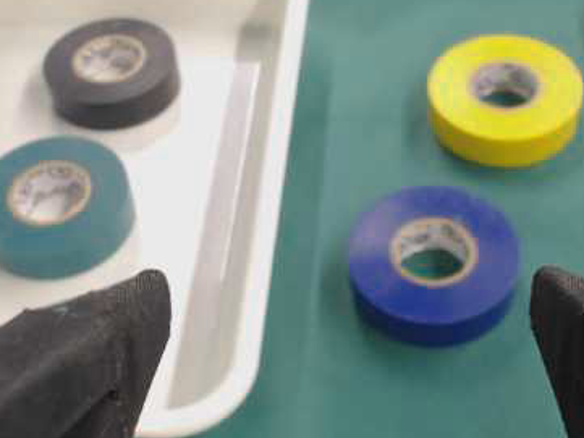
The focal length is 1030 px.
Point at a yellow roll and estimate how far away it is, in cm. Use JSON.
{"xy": [505, 92], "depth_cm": 52.4}
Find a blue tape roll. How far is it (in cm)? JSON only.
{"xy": [419, 311], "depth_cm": 42.3}
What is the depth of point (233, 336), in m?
0.403
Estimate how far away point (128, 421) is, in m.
0.147
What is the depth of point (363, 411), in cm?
41.6
